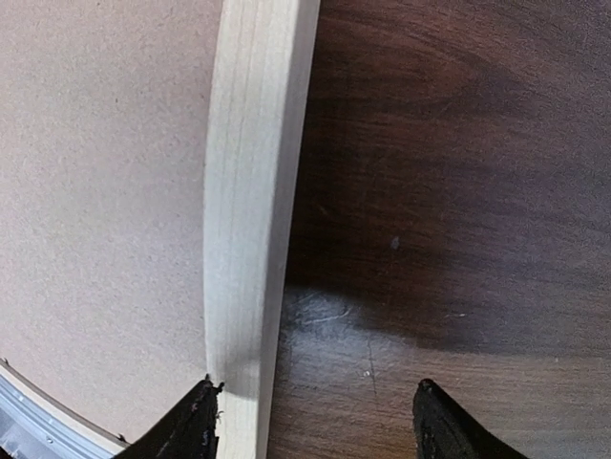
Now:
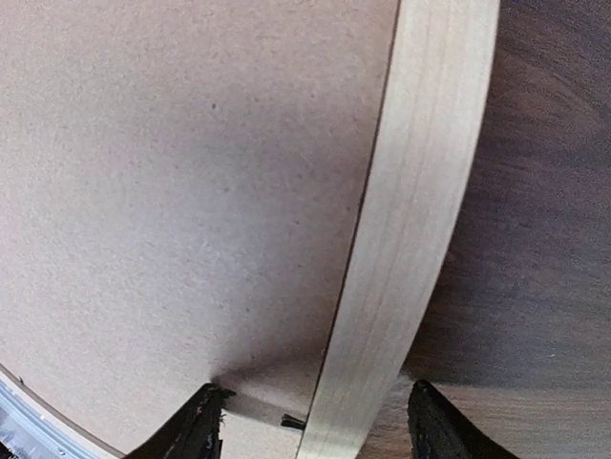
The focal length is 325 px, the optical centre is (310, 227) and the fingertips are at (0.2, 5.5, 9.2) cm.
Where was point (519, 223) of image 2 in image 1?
[389, 176]
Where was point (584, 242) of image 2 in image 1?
[467, 192]
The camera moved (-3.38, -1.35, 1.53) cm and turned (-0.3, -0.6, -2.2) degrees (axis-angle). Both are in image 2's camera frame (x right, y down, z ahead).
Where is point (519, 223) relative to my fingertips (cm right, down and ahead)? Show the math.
Same point in image 1: (389, 176)
Lens distortion: too large to triangulate
Depth by eye ≈ 7.7 cm
Right of the camera ≈ 5.8 cm
Down from the camera ≈ -0.1 cm
Offset = (right, down, depth) − fingertips = (5.8, -0.1, 7.7) − (0.2, 5.5, 9.2) = (5.6, -5.6, -1.5) cm
Between the fingers? no
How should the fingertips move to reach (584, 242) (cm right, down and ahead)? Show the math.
Same point in image 1: (467, 192)
Lens distortion: too large to triangulate
Depth by eye ≈ 7.4 cm
Right of the camera ≈ 8.4 cm
Down from the camera ≈ 0.5 cm
Offset = (right, down, depth) − fingertips = (8.4, 0.5, 7.4) − (0.2, 5.5, 9.2) = (8.2, -5.0, -1.8) cm
Between the fingers? no
